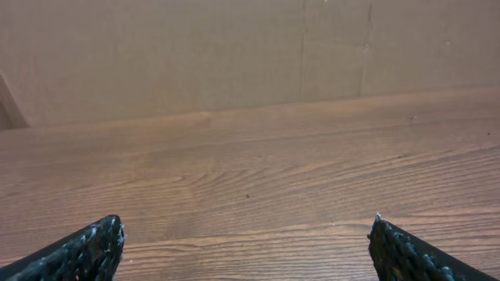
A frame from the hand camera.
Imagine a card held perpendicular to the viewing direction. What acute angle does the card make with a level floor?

~60 deg.

